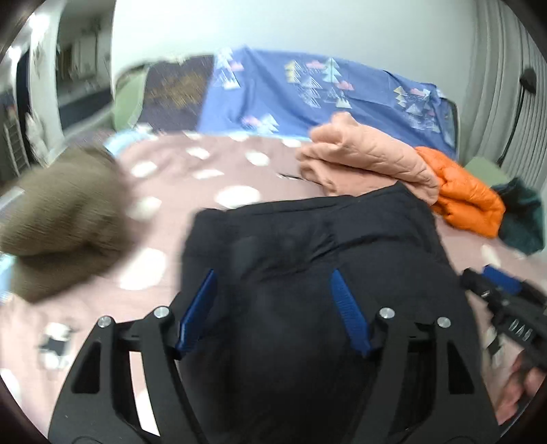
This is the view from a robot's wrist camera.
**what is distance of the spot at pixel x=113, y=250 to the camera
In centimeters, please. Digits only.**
21.3

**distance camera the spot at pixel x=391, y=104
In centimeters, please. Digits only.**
85.5

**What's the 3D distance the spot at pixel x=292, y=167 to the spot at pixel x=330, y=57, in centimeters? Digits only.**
75.9

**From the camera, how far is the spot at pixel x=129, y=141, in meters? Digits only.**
0.497

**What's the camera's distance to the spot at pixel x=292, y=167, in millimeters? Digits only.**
584

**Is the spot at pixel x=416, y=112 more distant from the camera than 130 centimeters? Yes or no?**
no

